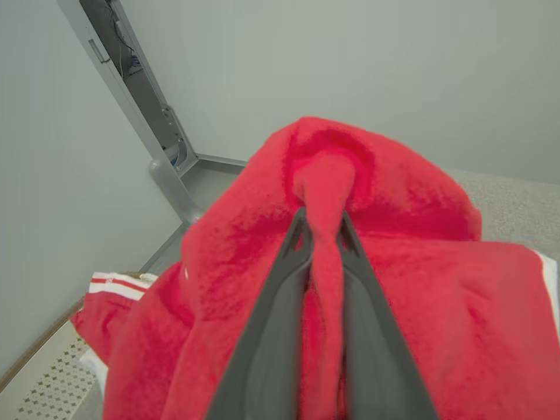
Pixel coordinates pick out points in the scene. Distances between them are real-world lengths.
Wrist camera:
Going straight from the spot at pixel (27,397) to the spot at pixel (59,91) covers 45 centimeters.
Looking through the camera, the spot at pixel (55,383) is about 46 centimeters away.
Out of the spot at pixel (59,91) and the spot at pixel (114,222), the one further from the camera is the spot at pixel (114,222).
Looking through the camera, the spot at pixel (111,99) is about 47 centimeters away.
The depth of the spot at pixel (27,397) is 44 centimeters.
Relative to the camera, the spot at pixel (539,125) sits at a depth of 40 centimeters.
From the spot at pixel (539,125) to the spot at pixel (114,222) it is 74 centimeters.
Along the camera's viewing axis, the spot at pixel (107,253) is 53 centimeters out.
